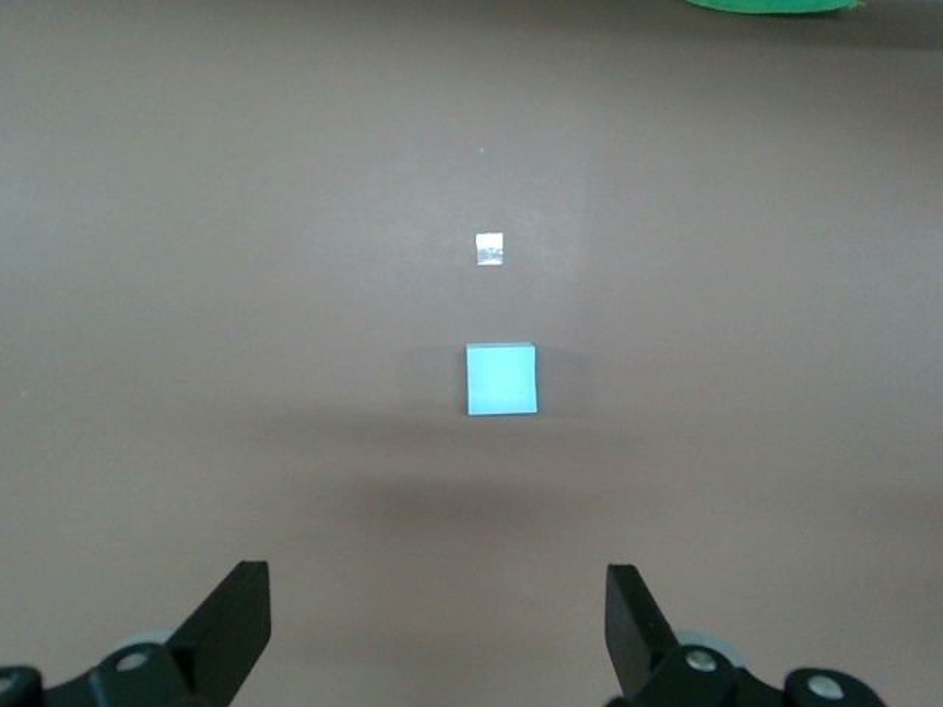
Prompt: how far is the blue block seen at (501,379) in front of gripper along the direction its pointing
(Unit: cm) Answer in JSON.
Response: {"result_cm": 35.7}

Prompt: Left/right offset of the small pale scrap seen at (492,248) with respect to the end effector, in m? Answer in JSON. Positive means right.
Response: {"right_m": 0.026}

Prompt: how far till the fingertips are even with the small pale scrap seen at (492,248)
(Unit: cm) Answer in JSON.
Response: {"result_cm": 41.1}

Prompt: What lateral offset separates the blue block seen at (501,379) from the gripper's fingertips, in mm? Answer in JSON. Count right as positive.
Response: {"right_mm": 33}

